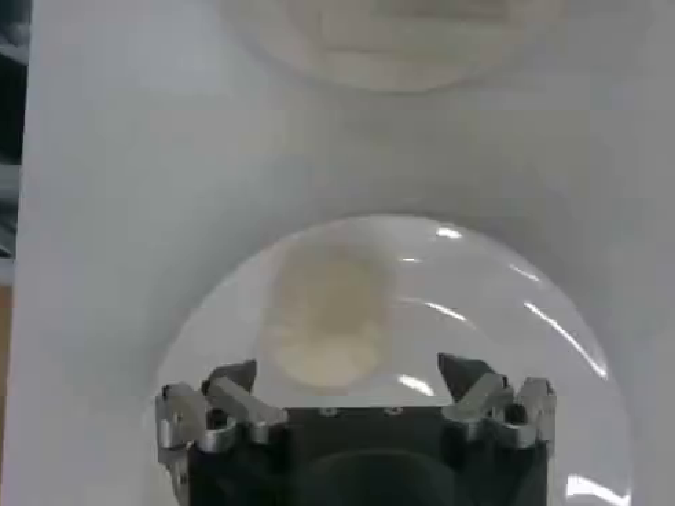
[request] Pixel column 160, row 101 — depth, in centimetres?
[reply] 31.0 centimetres
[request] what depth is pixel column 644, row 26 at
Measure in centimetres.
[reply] 33.6 centimetres
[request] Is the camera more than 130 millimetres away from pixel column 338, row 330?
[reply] yes
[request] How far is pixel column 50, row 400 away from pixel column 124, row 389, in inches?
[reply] 2.0 inches
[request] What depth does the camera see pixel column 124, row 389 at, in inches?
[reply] 11.6 inches
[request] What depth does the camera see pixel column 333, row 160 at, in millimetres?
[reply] 315 millimetres
